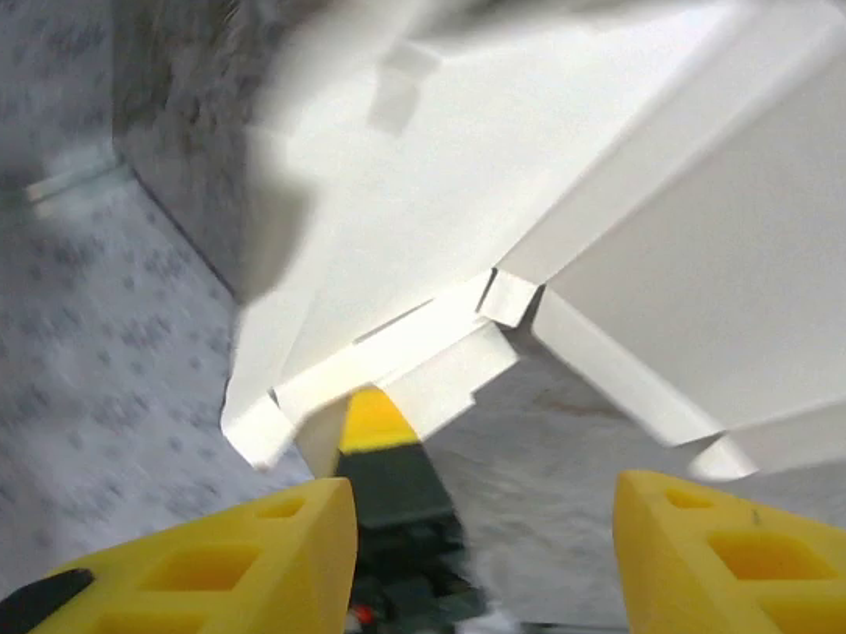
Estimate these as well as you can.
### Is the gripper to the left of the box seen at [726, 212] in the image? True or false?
True.

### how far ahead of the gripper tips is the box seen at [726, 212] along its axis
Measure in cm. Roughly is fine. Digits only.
19

